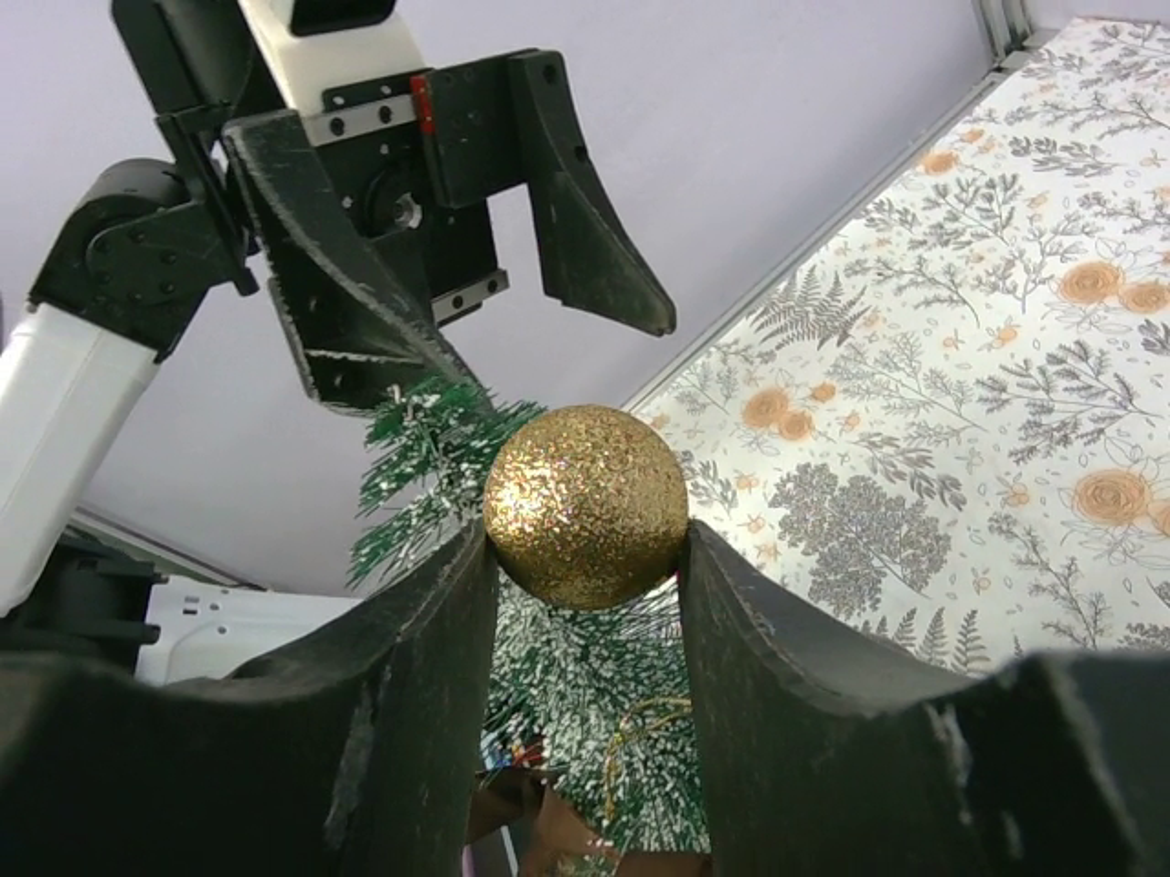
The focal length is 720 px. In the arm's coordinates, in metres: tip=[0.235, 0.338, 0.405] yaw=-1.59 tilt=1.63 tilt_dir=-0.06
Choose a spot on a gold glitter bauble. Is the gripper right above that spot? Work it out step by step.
Gold glitter bauble: at (587, 516)
Spot straight below the gripper: below the picture
Error right in the picture ≈ 0.018 m
Error up in the picture ≈ -0.018 m (as if seen from straight overhead; perspective puts the point's pixel above the landing spot)
Picture right, in the arm's axes = (cos(yaw), sin(yaw)) = (cos(-1.59), sin(-1.59)) = (-0.019, -1.000)
Picture up, in the arm's axes = (-sin(yaw), cos(yaw)) = (1.000, -0.019)
Move = error right × picture right + error up × picture up = 0.018 × (-0.019, -1.000) + (-0.018) × (1.000, -0.019) = (-0.018, -0.018) m
Goal = tip + move = (0.235, 0.338) + (-0.018, -0.018) = (0.217, 0.320) m
Length of the move = √((-0.018)² + (-0.018)²) = 0.025 m
Lined up (within 0.02 m)? 0.025 ≥ 0.02, so no
